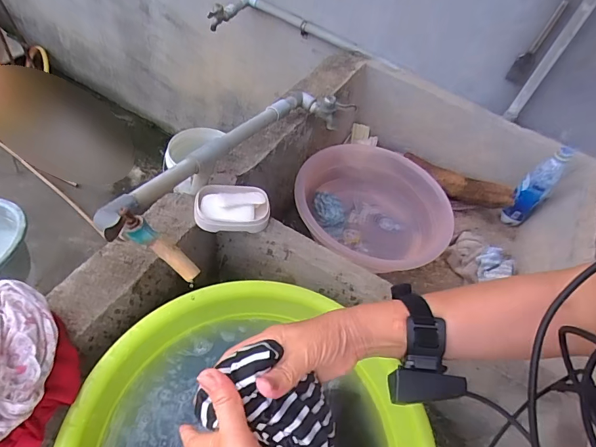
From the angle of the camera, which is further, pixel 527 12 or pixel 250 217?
pixel 527 12

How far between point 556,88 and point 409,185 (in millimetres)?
463

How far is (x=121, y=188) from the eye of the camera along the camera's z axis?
6.823ft

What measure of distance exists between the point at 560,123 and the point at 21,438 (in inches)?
52.71

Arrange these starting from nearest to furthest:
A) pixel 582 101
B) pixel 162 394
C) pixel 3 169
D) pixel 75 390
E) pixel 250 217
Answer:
1. pixel 75 390
2. pixel 162 394
3. pixel 250 217
4. pixel 582 101
5. pixel 3 169

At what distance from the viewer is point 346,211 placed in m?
1.023

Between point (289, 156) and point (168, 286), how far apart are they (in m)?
0.429

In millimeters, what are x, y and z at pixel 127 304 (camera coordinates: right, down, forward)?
(-249, 117, 561)

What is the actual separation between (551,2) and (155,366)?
145.9 centimetres

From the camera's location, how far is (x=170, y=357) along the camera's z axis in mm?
564

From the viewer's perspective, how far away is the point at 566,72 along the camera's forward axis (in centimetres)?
102.3

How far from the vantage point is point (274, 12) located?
5.279 ft

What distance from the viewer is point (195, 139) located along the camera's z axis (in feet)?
6.245

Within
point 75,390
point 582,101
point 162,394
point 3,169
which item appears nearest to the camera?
point 75,390

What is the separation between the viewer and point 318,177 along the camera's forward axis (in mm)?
1071

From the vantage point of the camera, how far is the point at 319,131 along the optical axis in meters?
1.072

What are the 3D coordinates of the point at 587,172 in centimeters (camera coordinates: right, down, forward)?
(75.4, -13.2, 100.4)

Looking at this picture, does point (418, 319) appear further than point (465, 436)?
No

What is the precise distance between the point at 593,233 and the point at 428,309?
2.171ft

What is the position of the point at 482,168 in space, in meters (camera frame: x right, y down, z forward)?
(0.576, -0.171, 1.202)

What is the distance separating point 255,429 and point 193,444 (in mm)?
74

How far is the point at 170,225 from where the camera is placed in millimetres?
641

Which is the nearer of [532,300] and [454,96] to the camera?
[532,300]
